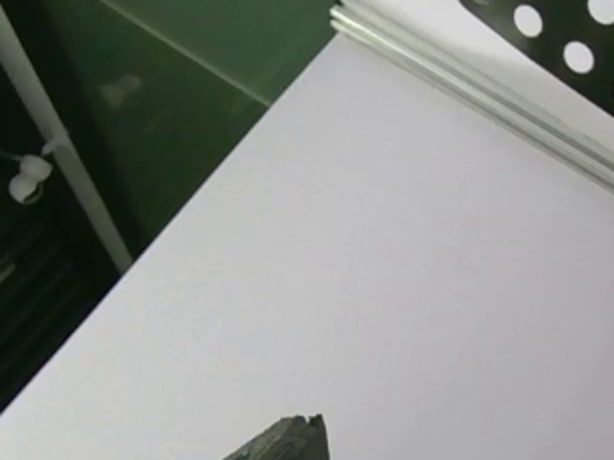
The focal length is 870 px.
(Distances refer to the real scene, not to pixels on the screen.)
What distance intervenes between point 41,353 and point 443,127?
7.790ft

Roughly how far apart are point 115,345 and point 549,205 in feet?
1.623

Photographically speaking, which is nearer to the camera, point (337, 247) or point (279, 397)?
point (279, 397)

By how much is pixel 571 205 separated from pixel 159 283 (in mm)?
465

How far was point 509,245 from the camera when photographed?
38.03 inches

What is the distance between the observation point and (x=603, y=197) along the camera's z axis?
0.987 m

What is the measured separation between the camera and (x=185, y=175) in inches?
91.29

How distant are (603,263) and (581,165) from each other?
0.404 ft

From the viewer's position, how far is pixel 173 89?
6.478ft

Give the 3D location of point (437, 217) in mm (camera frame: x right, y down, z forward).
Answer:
(150, -15, 984)

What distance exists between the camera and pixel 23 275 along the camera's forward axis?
2.859 meters

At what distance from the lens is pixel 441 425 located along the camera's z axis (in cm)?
88.2

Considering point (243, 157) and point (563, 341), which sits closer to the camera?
point (563, 341)

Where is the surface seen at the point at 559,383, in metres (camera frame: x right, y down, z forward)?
(0.270, 0.164, 0.895)

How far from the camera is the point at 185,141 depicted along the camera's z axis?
84.75 inches

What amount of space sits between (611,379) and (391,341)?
244 mm

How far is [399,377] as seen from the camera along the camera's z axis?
90.7 centimetres

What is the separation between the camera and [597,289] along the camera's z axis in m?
0.938

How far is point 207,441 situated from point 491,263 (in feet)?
1.166

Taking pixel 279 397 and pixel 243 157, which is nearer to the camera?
pixel 279 397

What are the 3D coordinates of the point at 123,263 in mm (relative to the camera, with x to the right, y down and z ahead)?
(-565, 115, 2996)
